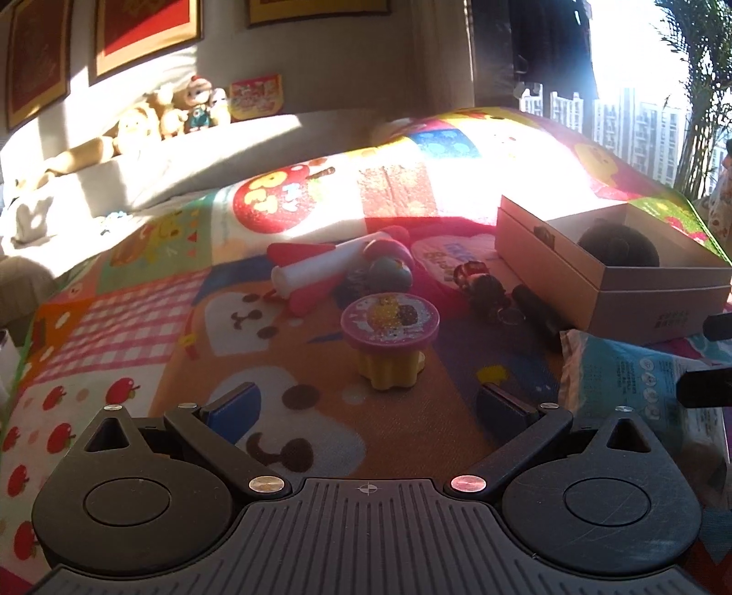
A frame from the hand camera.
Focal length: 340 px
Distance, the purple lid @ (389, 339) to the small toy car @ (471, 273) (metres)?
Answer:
0.134 m.
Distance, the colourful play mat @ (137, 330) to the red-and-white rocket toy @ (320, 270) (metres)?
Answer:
0.186 m.
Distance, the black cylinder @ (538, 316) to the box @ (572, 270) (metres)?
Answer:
0.046 m.
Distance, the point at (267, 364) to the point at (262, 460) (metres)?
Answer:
0.080 m.
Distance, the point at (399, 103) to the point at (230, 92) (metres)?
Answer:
0.796 m.
